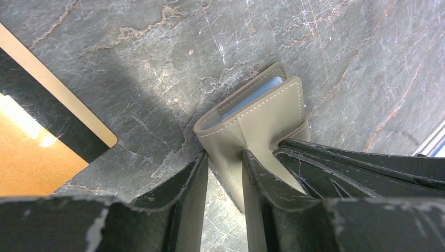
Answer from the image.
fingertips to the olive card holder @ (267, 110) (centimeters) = 4.1
